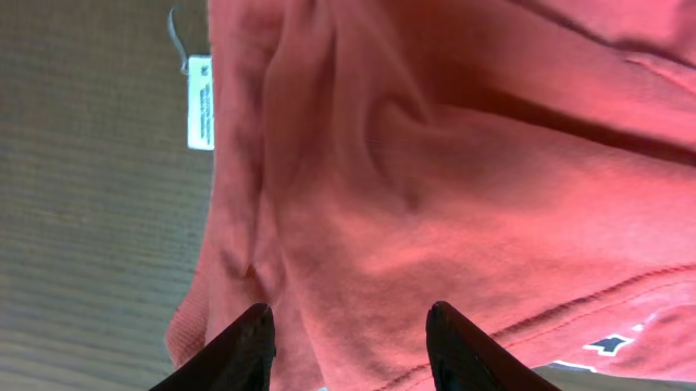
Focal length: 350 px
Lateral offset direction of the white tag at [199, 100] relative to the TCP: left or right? left
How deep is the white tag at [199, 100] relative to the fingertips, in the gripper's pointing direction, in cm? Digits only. 5.7
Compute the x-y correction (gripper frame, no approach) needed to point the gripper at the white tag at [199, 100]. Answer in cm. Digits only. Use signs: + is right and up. [-5.3, 4.8]
